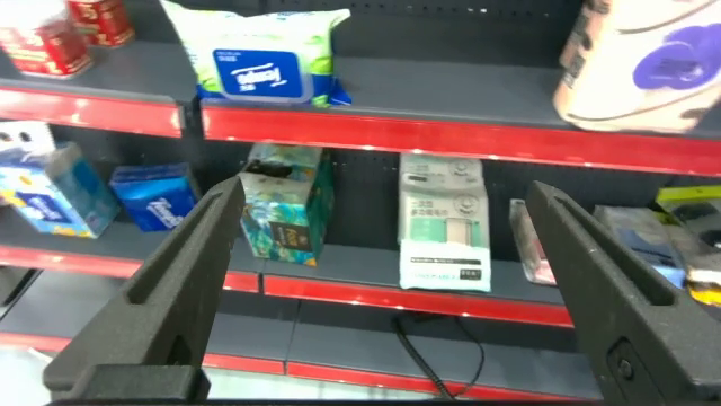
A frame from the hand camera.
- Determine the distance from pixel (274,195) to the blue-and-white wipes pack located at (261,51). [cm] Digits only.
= 27.5
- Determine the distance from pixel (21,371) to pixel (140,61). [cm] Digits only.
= 122.9
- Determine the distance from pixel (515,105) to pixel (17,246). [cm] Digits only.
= 98.2
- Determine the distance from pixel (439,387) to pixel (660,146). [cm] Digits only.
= 79.3
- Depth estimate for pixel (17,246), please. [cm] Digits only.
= 76.3
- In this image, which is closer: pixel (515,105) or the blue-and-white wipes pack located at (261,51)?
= blue-and-white wipes pack located at (261,51)
